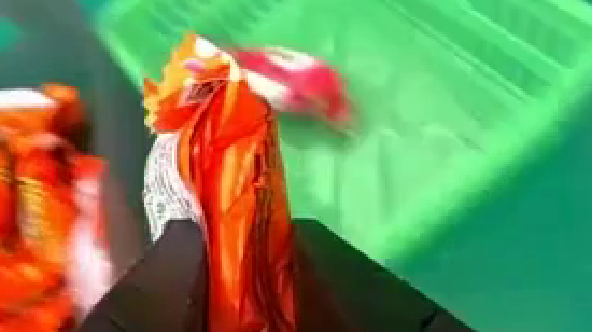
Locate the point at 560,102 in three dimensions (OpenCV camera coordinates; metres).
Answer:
(0.071, -0.018, 0.209)

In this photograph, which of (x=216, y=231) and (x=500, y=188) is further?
(x=500, y=188)

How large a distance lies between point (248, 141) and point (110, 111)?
6.97 inches

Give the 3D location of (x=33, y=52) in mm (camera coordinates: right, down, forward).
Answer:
(-117, -51, 295)

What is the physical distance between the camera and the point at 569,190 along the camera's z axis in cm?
25.2

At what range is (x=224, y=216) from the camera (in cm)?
9.4

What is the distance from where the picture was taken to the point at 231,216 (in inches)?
3.70

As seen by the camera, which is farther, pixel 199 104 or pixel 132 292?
pixel 199 104

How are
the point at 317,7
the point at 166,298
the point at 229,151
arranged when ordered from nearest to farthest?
the point at 166,298, the point at 229,151, the point at 317,7

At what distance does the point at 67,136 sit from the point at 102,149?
56 mm

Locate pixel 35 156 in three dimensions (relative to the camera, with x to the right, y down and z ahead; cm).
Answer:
(-11.3, -0.4, 28.8)

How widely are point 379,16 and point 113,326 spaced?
0.247m

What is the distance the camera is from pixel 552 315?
0.773 feet

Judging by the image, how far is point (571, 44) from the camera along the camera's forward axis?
0.734ft

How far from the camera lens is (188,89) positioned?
0.102 meters

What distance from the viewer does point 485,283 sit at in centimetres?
24.5

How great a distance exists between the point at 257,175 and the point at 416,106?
7.43 inches

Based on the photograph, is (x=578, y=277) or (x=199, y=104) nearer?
(x=199, y=104)

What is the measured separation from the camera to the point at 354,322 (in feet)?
0.244

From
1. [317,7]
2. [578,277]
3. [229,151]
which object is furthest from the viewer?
[317,7]

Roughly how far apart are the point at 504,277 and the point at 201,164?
170 millimetres

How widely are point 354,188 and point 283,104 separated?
41 millimetres

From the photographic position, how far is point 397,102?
0.280 meters
